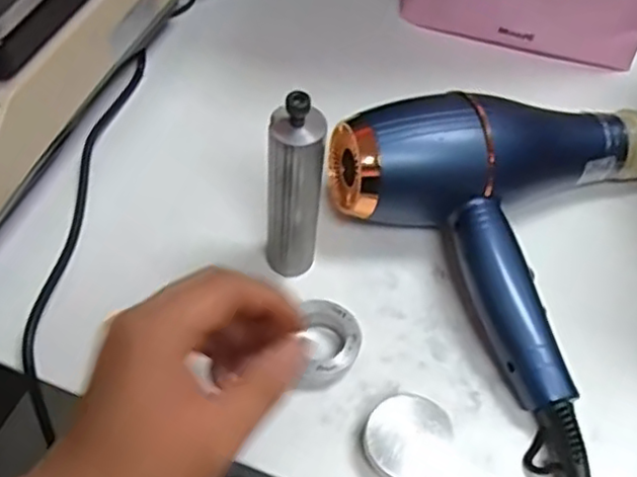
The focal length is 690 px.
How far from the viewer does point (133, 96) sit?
0.536 metres

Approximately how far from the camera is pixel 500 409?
399mm

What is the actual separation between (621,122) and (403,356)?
0.743ft

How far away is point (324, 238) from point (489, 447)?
167mm

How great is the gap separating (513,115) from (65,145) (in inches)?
12.13

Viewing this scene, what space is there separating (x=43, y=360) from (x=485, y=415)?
0.842ft

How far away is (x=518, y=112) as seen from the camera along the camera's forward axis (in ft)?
1.470

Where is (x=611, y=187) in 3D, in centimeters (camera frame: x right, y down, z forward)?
(21.0, -3.6, 50.2)

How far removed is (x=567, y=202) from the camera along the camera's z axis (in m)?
0.491

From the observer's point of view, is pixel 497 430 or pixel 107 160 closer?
pixel 497 430

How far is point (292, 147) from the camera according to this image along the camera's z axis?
360mm

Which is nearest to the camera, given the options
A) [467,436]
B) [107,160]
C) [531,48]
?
[467,436]

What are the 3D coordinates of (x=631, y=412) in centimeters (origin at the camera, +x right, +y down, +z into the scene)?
(18.4, 10.2, 40.9)

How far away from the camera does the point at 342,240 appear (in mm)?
464

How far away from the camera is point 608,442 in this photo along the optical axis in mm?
398

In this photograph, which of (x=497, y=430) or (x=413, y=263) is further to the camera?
(x=413, y=263)

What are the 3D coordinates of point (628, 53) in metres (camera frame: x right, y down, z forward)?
(0.254, -0.152, 0.575)

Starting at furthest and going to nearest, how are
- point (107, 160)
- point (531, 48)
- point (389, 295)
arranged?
point (531, 48) > point (107, 160) > point (389, 295)

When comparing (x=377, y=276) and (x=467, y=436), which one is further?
(x=377, y=276)

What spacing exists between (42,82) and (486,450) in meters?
0.338

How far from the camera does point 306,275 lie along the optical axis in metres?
0.448

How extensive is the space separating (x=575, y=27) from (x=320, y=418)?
1.245ft

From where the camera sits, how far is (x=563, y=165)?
1.497 ft
